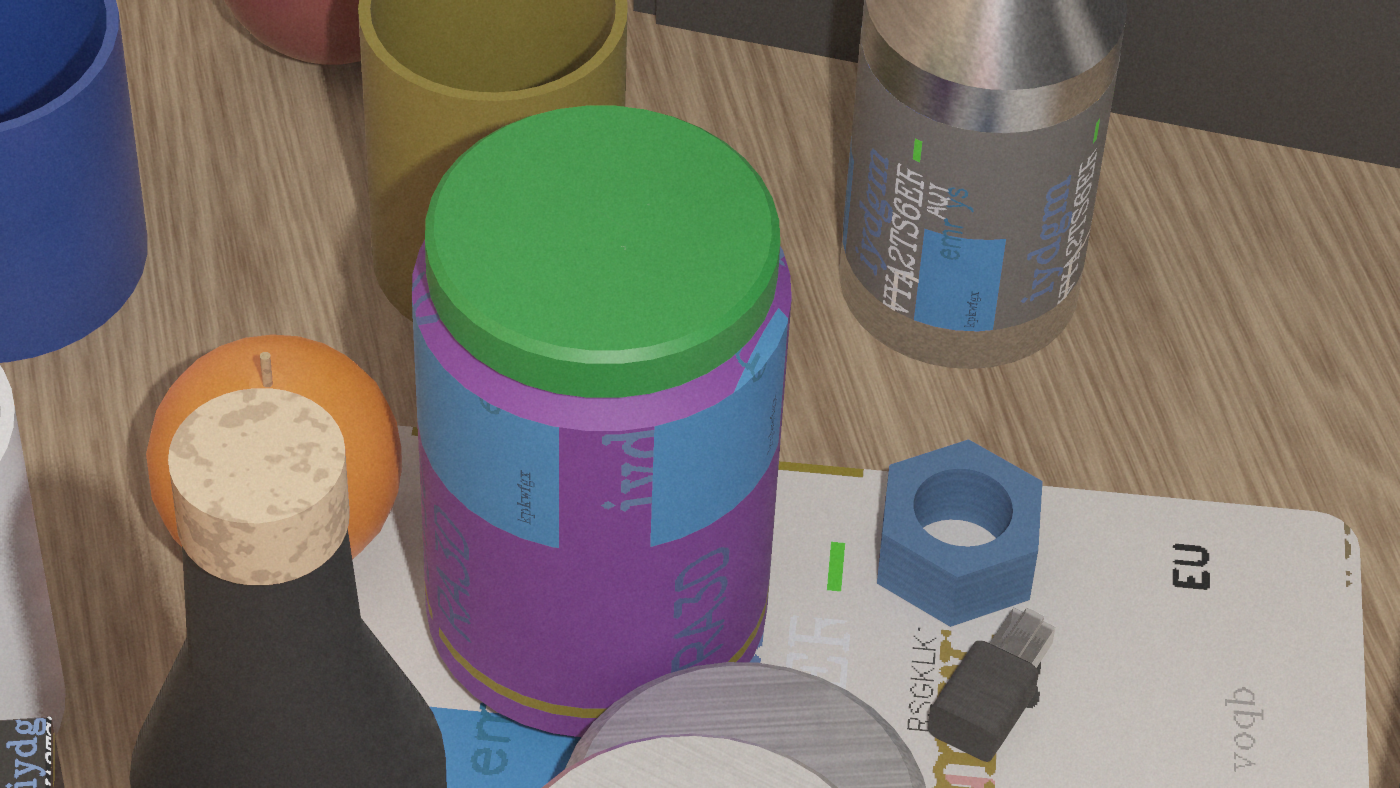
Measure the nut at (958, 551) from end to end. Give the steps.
Actual span ≈ 4.8 cm
Edges: (951, 626), (970, 440)
Span in pixels = sqrt((970 - 951)^2 + (626 - 440)^2) = 187 px
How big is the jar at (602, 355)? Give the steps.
Actual span ≈ 14.6 cm
Edges: (602, 106), (602, 713)
Span in pixels = 713 - 106 = 607 px
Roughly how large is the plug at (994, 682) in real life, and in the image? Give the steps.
Actual span ≈ 4.0 cm
Edges: (953, 746), (1039, 614)
Span in pixels = sqrt((1039 - 953)^2 + (746 - 614)^2) = 158 px
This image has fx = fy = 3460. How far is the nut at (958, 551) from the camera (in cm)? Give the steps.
Distance = focal length * actual span / span in pixels = 3460 * 4.8 / 187 = 88.8 cm
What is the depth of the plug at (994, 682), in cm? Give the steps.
Distance = focal length * actual span / span in pixels = 3460 * 4.0 / 158 = 87.6 cm
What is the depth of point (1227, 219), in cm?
95.5
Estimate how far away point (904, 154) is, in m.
0.867
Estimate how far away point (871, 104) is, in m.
0.869
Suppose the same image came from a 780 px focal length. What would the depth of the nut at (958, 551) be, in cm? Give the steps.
Distance = focal length * actual span / span in pixels = 780 * 4.8 / 187 = 20.0 cm
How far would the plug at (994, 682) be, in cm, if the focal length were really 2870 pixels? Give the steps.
Distance = focal length * actual span / span in pixels = 2870 * 4.0 / 158 = 72.7 cm
